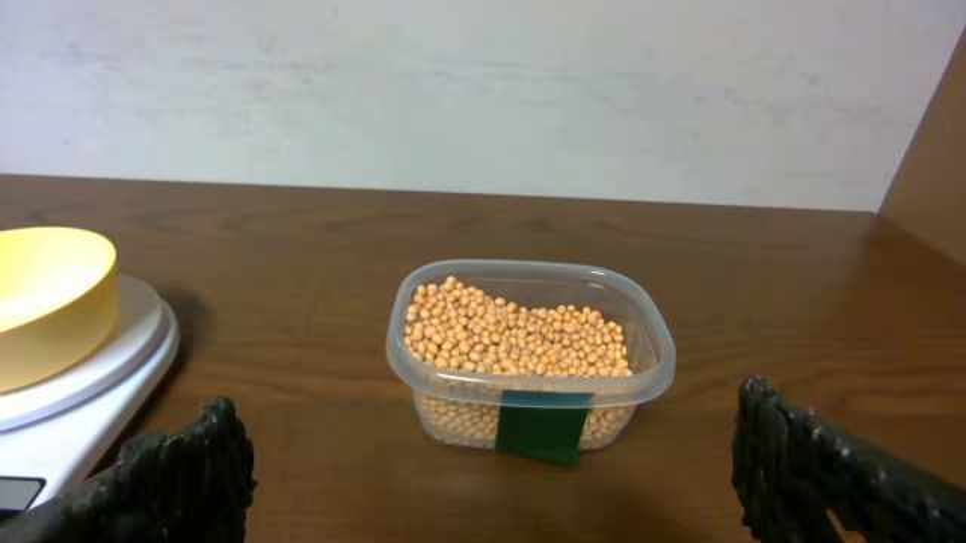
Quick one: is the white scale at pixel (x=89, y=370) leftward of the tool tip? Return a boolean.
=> True
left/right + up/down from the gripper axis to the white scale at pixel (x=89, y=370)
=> 0.225 meters to the left, 0.098 meters down
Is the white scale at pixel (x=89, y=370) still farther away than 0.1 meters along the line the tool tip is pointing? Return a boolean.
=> True
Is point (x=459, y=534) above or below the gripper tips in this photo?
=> Below
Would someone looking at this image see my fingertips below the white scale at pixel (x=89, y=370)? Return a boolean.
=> True
